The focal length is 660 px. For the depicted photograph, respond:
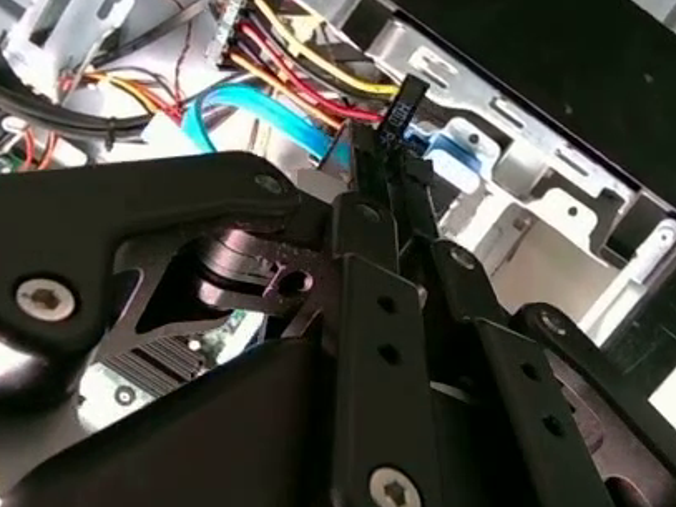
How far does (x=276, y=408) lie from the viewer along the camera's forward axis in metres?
0.078

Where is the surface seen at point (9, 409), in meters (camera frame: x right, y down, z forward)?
(-0.035, 0.016, 0.070)

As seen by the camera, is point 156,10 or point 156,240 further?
point 156,10

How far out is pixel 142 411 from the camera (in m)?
0.071

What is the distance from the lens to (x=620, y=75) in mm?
166

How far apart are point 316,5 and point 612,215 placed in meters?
0.100

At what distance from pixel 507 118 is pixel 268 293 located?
0.095 m

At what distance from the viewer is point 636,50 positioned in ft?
0.539

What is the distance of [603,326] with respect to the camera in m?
0.189

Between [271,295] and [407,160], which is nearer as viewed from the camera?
[271,295]

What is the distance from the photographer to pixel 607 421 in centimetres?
10.7

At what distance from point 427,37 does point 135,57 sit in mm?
210

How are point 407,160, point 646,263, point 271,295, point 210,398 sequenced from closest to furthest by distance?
1. point 210,398
2. point 271,295
3. point 407,160
4. point 646,263

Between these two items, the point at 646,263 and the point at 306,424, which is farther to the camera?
the point at 646,263

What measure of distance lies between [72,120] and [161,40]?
0.077 metres

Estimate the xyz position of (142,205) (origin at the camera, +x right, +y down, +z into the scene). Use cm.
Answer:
(-2.7, -0.7, 9.0)

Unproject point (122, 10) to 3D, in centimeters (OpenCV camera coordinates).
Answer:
(-9.3, -10.4, 27.5)

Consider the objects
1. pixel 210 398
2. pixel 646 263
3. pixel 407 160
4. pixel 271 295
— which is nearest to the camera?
pixel 210 398

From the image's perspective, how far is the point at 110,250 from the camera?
0.264 ft

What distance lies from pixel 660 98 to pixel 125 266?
14.3 centimetres

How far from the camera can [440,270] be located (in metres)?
0.125

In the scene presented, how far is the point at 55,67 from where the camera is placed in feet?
0.925
